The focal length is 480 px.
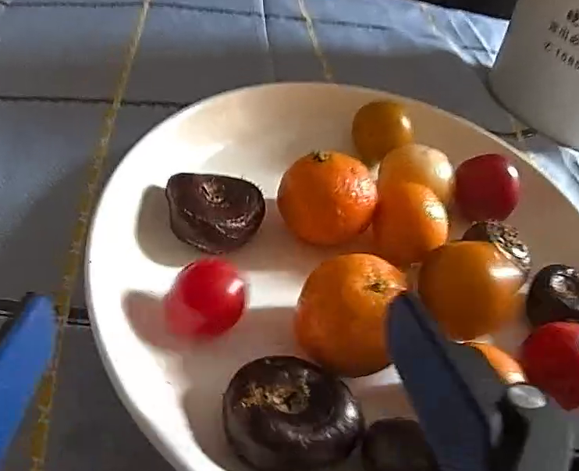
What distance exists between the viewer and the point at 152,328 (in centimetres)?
17.1

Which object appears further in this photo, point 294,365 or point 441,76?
point 441,76

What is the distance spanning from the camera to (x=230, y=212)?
0.201 m

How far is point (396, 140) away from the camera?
255 mm

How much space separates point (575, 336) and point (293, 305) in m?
0.120

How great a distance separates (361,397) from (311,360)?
28mm

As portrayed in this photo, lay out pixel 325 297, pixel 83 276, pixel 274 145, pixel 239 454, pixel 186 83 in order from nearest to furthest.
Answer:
1. pixel 239 454
2. pixel 325 297
3. pixel 83 276
4. pixel 274 145
5. pixel 186 83

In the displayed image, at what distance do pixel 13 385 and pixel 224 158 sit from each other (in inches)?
7.02

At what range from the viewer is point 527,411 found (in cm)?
7.5

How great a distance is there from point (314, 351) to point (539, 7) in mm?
339

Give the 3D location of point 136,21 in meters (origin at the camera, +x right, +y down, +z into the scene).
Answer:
(-0.130, -0.186, 0.373)

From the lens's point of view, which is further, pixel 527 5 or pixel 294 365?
pixel 527 5

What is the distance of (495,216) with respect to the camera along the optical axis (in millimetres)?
244

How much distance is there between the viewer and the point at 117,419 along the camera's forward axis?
15.9 cm

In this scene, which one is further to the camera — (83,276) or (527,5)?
(527,5)

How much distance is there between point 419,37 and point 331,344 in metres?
0.392

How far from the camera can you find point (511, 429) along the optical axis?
0.247 ft

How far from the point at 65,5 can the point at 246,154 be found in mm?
279

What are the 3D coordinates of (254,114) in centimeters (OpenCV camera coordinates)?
(-1.9, -6.6, 25.7)

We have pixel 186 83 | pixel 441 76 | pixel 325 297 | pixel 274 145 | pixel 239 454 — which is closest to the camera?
pixel 239 454

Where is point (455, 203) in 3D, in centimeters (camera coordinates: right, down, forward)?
(9.0, -1.5, 24.9)

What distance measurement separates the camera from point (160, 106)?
295 mm

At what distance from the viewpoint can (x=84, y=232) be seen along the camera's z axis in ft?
0.699
